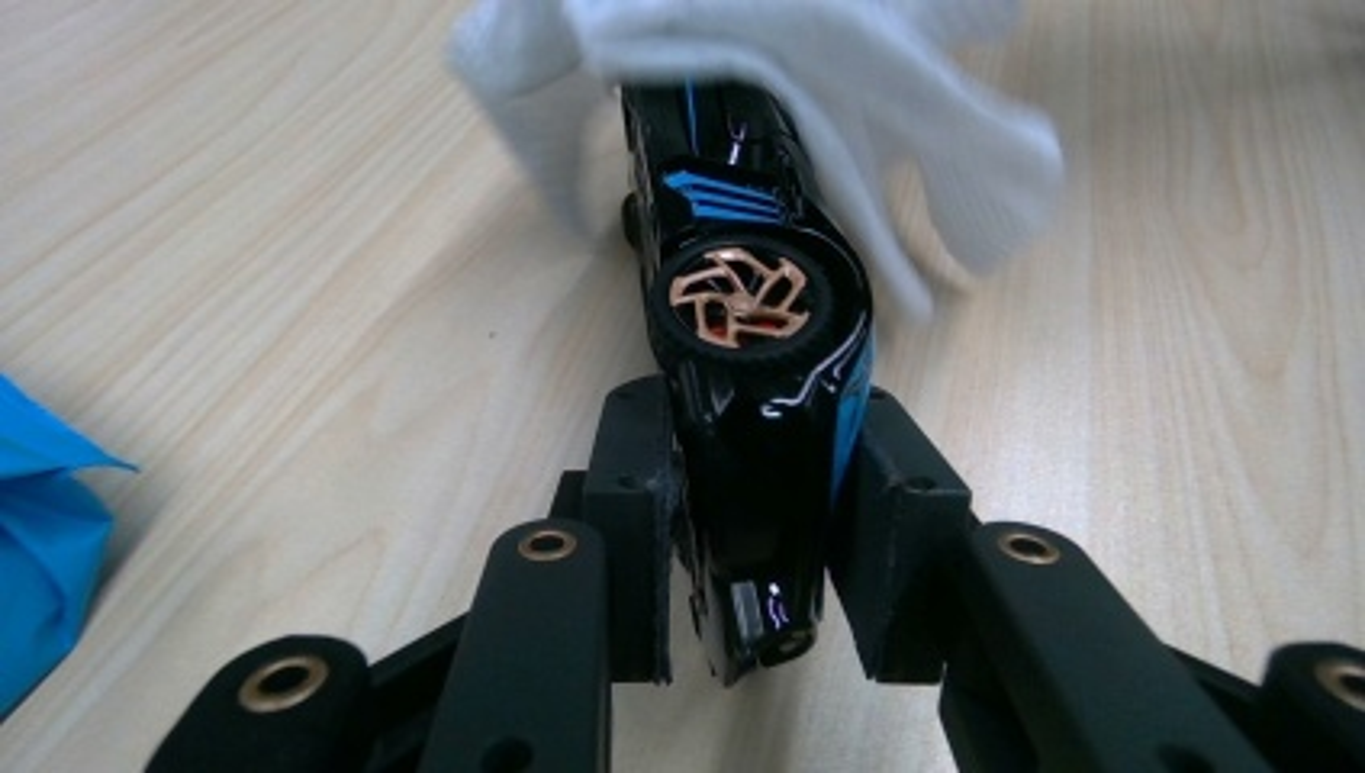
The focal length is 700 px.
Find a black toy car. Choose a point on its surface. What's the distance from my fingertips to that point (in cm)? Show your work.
Where the fingertips would meet: at (742, 433), depth ~ 11.4 cm
Black toy car: at (751, 268), depth ~ 8.2 cm
Forward = object depth - fingertip depth = 8.2 - 11.4 = -3.2 cm
Right of the fingertips ~ -0.1 cm
Down from the fingertips ~ -2.1 cm
Total distance = sqrt(forward**2 + right**2 + down**2) = sqrt((-3.2)**2 + (-0.1)**2 + (-2.1)**2) = 3.8 cm
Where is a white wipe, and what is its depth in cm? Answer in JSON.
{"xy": [883, 104], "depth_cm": 11.3}
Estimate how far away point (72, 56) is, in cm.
25.3
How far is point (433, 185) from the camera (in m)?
0.203
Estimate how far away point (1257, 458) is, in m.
0.142
